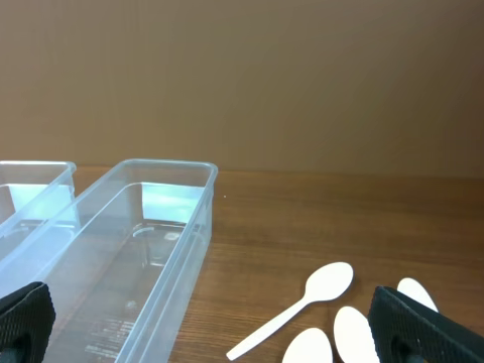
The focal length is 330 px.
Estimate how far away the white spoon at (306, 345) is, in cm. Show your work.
Real size ≈ 3.5 cm
Opposite edges: (289, 345), (330, 345)
Size in the image = 330 − 289 = 41 px
Distance = focal length × real size ÷ size in the image = 330 × 3.5 ÷ 41 = 28.2 cm
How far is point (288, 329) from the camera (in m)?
0.304
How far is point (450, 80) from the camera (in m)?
0.503
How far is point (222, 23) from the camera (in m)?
0.516
